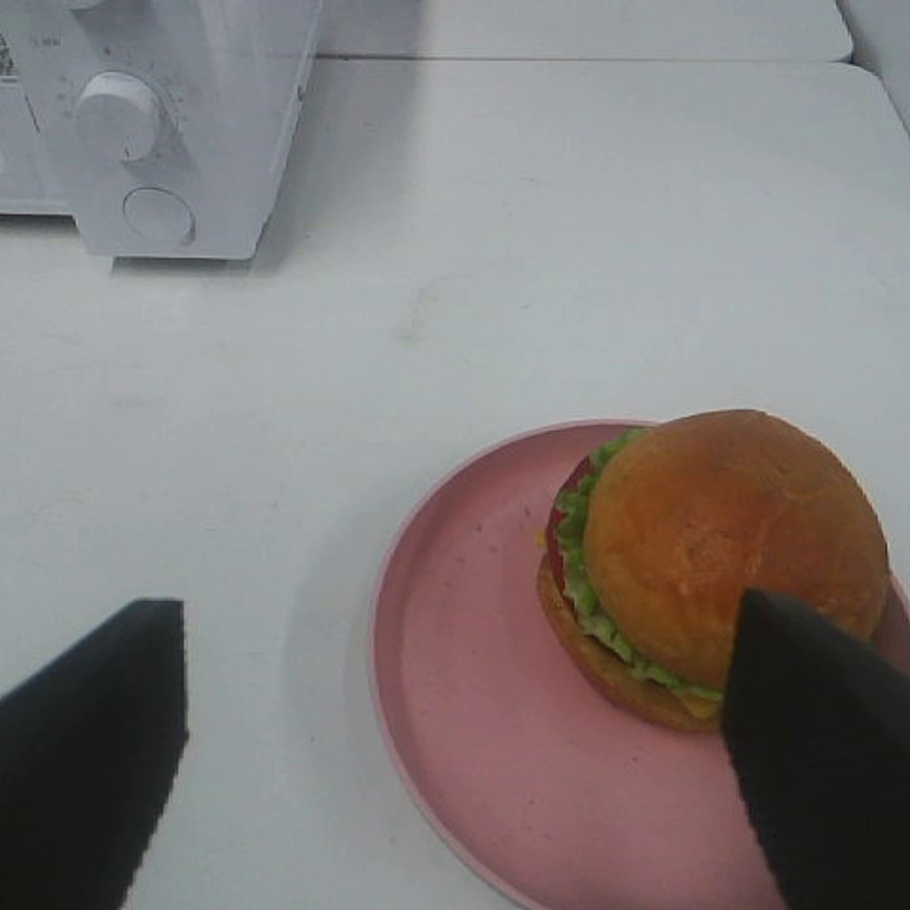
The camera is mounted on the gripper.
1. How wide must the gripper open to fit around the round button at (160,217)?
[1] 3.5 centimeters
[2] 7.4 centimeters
1
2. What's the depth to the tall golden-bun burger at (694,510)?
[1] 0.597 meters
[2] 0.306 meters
2
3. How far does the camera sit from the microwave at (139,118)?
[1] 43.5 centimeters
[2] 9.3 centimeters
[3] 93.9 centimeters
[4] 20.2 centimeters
1
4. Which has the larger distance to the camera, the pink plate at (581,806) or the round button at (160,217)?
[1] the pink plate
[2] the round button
2
